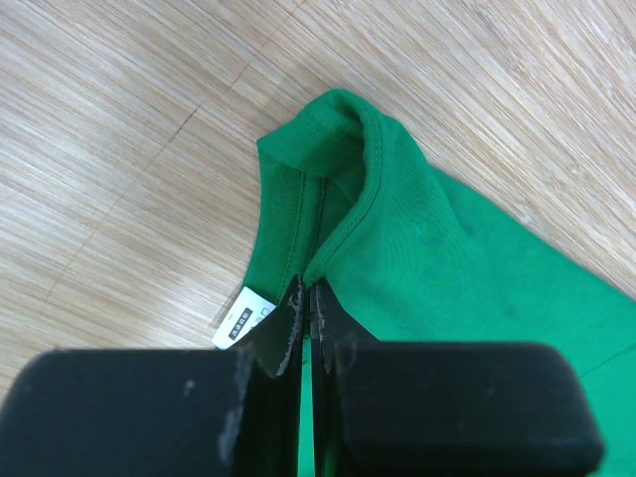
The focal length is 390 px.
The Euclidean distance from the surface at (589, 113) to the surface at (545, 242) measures 0.064 m.
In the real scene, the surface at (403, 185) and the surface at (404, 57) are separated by 0.051 m, point to point.
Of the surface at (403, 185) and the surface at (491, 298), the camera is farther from the surface at (491, 298).
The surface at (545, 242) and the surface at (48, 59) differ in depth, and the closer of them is the surface at (48, 59).
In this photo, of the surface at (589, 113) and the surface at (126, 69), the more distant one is the surface at (589, 113).
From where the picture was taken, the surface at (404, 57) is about 0.155 m away.
